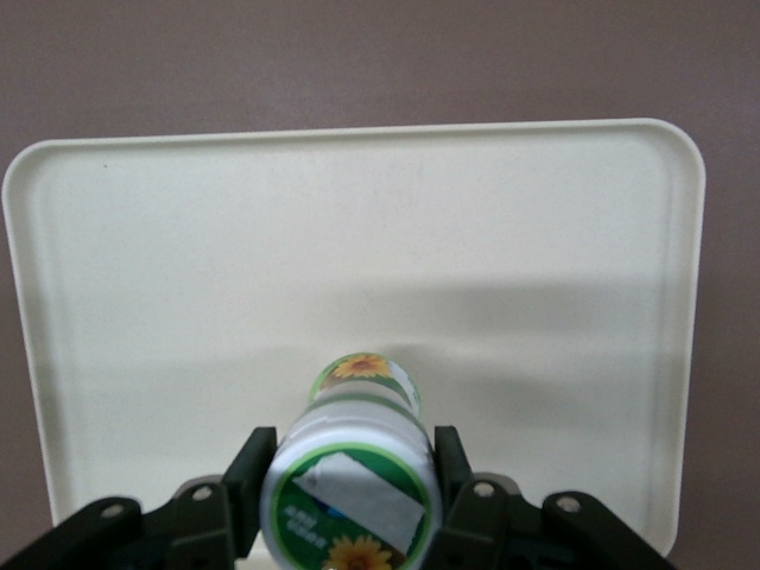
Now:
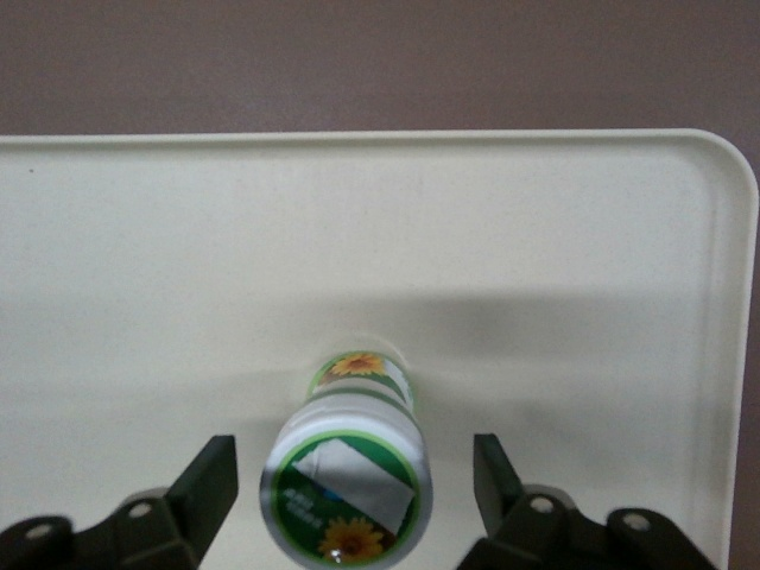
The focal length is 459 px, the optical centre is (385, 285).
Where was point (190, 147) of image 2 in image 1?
[232, 143]
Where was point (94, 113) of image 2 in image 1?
[153, 117]
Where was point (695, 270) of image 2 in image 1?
[654, 237]
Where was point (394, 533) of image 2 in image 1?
moved
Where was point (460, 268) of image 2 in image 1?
[455, 239]
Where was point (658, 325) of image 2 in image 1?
[623, 285]
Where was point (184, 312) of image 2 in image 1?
[230, 279]
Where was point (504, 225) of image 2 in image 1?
[491, 202]
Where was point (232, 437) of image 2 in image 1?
on the gripper
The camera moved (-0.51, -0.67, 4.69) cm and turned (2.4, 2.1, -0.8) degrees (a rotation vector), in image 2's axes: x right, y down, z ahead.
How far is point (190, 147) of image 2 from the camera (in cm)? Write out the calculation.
In image 1: (232, 143)
Lens distortion: small
With the camera's turn undone = (232, 143) rotated by (-2.4, -2.1, 0.8) degrees = (217, 160)
Shift in x = 217 - 190 = 27 px
Pixels from centre = 217 - 385 = -168 px
Depth = (focal length · move right - pixels from centre · move ahead) / shift = (459 · (-0.51) - (-168) · 4.69) / 27 = (-234.09 - (-787.92)) / 27 = 553.83 / 27 = 20.5 cm
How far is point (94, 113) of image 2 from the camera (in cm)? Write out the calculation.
In image 1: (153, 117)
Lens distortion: small
With the camera's turn undone = (153, 117) rotated by (-2.4, -2.1, 0.8) degrees = (137, 132)
Shift in x = 137 - 94 = 43 px
Pixels from centre = 137 - 385 = -248 px
Depth = (focal length · move right - pixels from centre · move ahead) / shift = (459 · (-0.51) - (-248) · 4.69) / 43 = (-234.09 - (-1163.12)) / 43 = 929.03 / 43 = 21.6 cm
